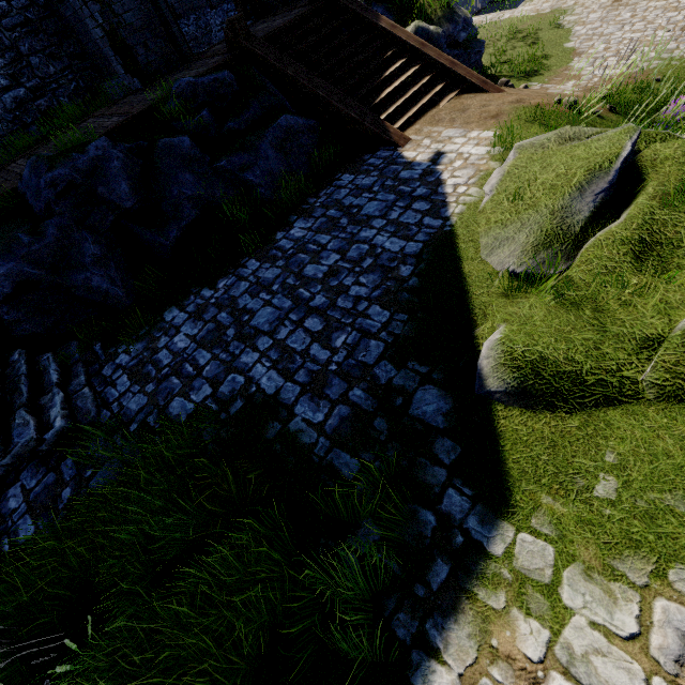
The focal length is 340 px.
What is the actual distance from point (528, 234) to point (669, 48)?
1223cm

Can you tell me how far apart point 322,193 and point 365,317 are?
3.65 meters

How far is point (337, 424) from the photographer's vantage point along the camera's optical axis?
3670mm

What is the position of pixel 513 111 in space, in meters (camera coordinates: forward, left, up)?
(7.16, -3.57, 4.82)

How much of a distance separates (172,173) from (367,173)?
365cm

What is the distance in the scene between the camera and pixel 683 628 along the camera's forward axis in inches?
80.2

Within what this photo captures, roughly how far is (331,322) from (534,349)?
8.00 feet

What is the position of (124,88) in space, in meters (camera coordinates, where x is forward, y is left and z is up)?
(9.48, 6.03, 7.03)

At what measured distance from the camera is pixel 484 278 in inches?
169

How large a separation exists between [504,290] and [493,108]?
18.7ft

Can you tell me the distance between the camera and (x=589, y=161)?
4.17 m

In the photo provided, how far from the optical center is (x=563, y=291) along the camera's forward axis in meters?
3.73

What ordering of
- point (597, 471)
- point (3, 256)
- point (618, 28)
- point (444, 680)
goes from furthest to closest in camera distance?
1. point (618, 28)
2. point (3, 256)
3. point (597, 471)
4. point (444, 680)

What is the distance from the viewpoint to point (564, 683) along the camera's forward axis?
6.77ft

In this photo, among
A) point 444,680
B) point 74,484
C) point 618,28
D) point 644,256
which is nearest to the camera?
point 444,680

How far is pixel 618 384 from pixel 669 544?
1207mm

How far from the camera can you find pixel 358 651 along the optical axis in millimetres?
2391

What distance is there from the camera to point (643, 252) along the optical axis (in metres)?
3.59

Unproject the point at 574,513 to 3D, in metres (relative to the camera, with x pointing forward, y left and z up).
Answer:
(2.56, -1.73, -1.27)

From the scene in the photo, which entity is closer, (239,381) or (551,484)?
(551,484)

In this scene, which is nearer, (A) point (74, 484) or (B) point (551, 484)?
(B) point (551, 484)

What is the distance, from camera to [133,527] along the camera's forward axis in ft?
10.8

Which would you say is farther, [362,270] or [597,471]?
[362,270]
